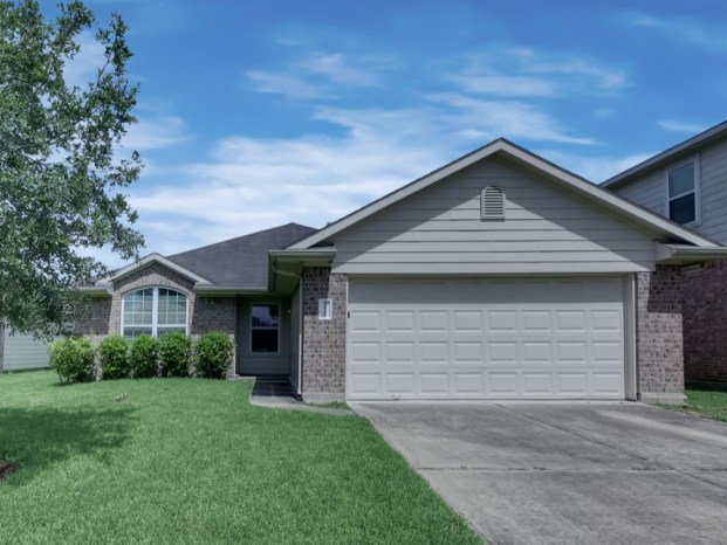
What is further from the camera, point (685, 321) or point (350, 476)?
point (685, 321)

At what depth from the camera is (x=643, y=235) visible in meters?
12.3

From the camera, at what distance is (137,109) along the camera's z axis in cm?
779

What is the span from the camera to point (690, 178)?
1700 centimetres

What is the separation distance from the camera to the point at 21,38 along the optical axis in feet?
23.2

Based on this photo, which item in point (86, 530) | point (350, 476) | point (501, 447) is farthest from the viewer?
point (501, 447)

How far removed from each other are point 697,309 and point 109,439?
14732mm

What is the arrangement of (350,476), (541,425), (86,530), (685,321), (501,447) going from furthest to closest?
(685,321)
(541,425)
(501,447)
(350,476)
(86,530)

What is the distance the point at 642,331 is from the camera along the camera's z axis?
12.1 m

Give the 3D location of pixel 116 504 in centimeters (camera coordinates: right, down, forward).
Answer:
(-208, 196, 537)

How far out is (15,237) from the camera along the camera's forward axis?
6.01 metres

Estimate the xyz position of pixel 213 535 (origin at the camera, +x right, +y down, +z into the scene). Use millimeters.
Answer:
(-1086, 1908, 4600)

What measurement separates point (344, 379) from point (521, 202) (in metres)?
4.91

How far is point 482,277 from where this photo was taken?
12.5 metres

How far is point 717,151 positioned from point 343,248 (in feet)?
33.7

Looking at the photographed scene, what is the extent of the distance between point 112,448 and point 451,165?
303 inches

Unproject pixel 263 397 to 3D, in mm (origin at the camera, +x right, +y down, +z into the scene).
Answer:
(-2110, 2650, 13434)

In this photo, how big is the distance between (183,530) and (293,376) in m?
11.9

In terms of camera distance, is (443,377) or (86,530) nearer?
(86,530)

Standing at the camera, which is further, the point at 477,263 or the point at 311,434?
the point at 477,263

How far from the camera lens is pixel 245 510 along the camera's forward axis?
5163 millimetres

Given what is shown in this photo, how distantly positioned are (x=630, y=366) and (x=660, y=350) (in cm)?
65

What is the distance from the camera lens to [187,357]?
61.1 ft
